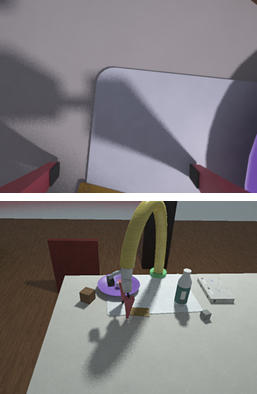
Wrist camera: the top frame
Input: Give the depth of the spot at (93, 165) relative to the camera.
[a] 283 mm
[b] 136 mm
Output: b
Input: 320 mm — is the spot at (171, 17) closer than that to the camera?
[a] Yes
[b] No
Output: a
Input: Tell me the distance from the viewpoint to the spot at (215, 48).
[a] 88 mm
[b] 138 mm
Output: b
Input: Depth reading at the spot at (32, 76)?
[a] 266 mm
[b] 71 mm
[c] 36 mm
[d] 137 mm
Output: d
